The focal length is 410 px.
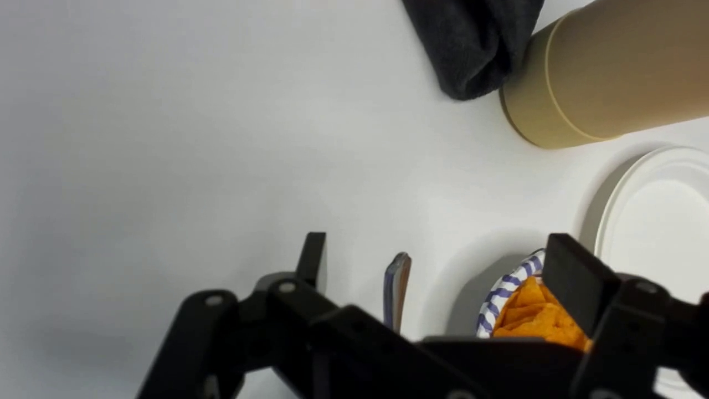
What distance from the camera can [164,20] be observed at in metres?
0.235

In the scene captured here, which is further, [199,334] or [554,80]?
[554,80]

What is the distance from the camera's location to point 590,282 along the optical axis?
13.0cm

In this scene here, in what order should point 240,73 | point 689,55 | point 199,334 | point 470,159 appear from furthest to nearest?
1. point 470,159
2. point 240,73
3. point 689,55
4. point 199,334

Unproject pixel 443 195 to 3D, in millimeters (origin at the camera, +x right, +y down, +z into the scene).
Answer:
(62, -5, 293)

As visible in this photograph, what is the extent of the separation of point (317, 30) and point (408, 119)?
0.085 metres

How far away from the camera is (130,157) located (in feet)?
0.741

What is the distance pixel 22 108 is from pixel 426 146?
23.6cm

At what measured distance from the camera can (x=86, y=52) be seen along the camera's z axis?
22.1cm

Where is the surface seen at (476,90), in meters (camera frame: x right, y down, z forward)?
(0.085, -0.080, 0.292)

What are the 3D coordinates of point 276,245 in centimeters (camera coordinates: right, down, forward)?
(-5.0, 2.7, 25.1)

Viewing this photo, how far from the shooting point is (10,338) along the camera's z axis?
0.668 ft

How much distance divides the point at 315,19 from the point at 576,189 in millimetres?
246

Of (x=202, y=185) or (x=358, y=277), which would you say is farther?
(x=358, y=277)

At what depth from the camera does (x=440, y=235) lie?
0.291 meters

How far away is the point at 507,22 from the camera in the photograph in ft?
0.889

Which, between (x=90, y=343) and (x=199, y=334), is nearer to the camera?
(x=199, y=334)

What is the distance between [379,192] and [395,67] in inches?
3.51

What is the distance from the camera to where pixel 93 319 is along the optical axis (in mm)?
216

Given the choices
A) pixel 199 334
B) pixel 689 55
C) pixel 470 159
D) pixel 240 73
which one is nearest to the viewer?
pixel 199 334

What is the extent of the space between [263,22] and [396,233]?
161 millimetres

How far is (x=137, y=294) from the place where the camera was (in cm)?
22.4

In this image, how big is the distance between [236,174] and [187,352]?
6.58 inches
